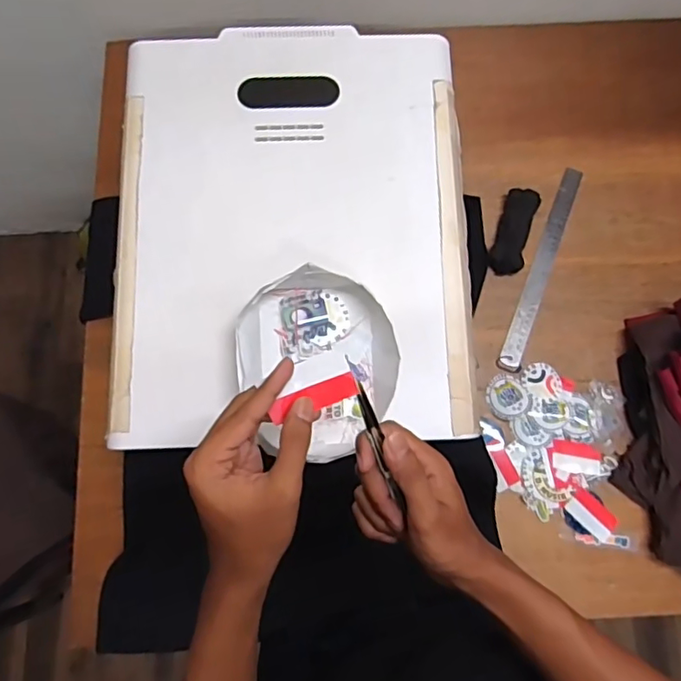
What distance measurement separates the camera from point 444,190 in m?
0.64

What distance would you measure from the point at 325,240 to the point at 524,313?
1.088 feet

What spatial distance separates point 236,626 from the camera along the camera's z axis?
359mm

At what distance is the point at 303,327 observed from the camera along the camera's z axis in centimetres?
59.6

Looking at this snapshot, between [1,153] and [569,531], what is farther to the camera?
[1,153]

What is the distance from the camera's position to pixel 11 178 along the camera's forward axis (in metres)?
1.61

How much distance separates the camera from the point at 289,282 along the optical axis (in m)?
0.59

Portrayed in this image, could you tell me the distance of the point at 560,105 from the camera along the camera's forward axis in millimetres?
860

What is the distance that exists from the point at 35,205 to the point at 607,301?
1.61 m

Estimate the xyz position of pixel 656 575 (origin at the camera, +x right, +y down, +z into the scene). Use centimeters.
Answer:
(41.1, 30.6, 71.3)

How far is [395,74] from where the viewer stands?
2.212ft

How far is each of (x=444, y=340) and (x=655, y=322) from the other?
0.35 metres

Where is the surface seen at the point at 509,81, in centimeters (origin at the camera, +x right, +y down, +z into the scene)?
(26.6, -40.7, 86.2)

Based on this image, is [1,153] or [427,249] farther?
[1,153]

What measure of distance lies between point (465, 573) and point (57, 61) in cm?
168.5

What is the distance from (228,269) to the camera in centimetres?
62.8

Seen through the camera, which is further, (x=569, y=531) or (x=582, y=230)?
(x=582, y=230)

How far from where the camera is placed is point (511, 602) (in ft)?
1.31

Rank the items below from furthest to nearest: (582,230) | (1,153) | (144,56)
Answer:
1. (1,153)
2. (582,230)
3. (144,56)

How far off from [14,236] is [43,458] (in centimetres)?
92.4

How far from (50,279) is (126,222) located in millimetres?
1208

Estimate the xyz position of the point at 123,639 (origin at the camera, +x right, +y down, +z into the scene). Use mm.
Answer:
(-268, 370, 676)

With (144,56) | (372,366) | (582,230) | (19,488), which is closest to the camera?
(372,366)
